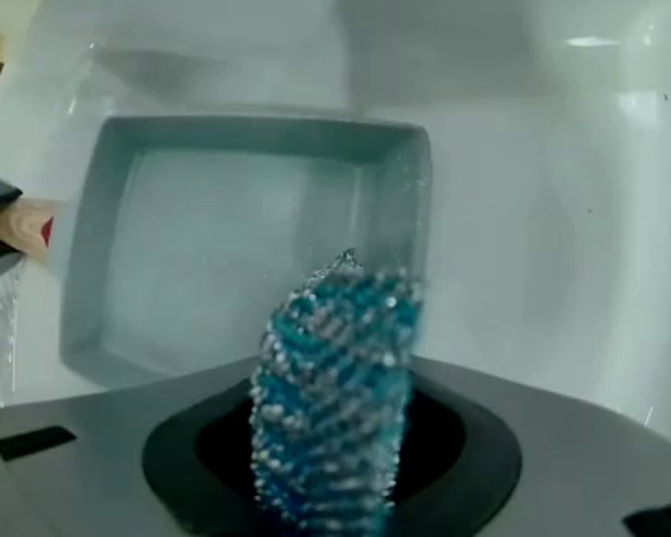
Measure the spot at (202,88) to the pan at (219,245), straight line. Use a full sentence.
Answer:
The pan at (219,245) lies at a distance from the spot at (202,88) of about 12.3 centimetres.
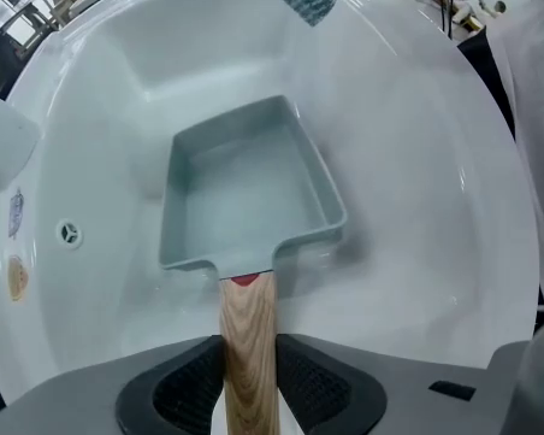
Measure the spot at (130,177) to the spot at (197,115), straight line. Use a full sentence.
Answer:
The spot at (197,115) lies at a distance from the spot at (130,177) of about 15.3 centimetres.
